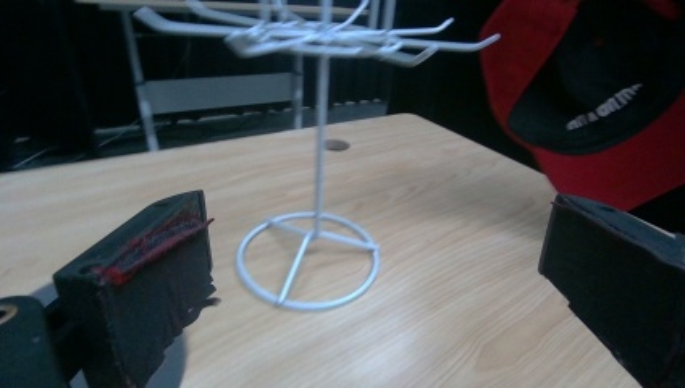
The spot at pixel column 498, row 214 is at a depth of 17.5 inches.
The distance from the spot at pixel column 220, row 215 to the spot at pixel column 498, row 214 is 13.3 inches.
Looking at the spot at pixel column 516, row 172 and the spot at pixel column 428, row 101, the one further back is the spot at pixel column 428, row 101.
